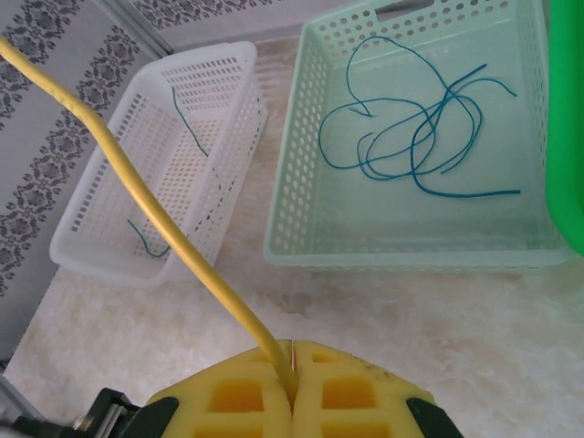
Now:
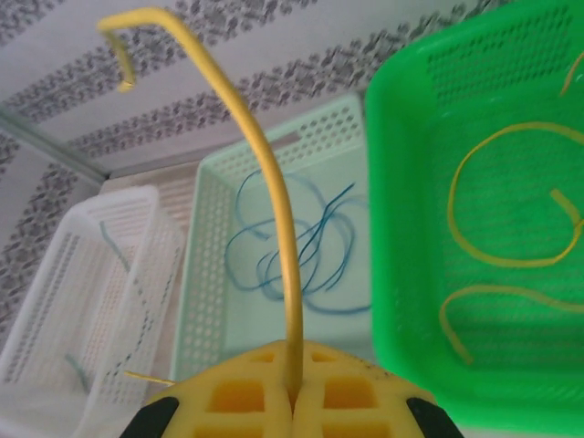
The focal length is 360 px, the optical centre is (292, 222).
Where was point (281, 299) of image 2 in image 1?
[385, 179]
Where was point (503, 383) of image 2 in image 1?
out of view
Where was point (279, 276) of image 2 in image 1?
[384, 156]
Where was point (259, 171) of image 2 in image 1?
[367, 44]
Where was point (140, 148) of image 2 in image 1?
[216, 19]
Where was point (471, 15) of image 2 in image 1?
out of view
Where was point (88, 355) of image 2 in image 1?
[151, 223]
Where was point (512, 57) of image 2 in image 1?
out of view
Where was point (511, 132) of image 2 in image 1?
out of view
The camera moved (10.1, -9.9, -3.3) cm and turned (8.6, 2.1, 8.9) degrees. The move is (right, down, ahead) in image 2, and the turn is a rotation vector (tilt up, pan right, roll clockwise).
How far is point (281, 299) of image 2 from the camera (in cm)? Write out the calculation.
Same point in image 1: (385, 179)
Lens distortion: small
With the camera's turn undone = (385, 179) rotated by (-8.6, -2.1, -8.9) degrees = (367, 221)
Disparity in x = 367 − 281 = 86 px
Pixels from centre = 367 − 292 = 75 px
Depth = (focal length × move right − pixels from centre × move ahead) / disparity = (360 × 10.1 − 75 × (-3.3)) / 86 = (3636 − (-247.5)) / 86 = 3883.5 / 86 = 45.2 cm
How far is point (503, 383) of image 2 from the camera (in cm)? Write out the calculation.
Same point in image 1: out of view, so can't triangulate
Depth by eye ≈ 28.0 cm
